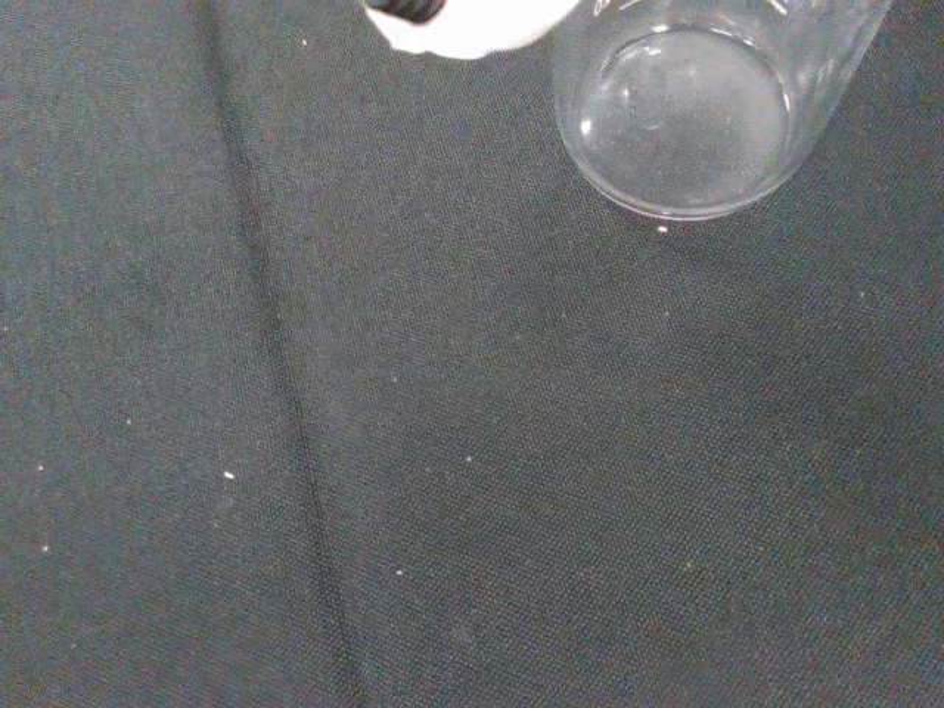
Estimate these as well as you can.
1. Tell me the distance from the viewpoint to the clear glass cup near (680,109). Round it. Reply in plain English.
Maybe 0.18 m.
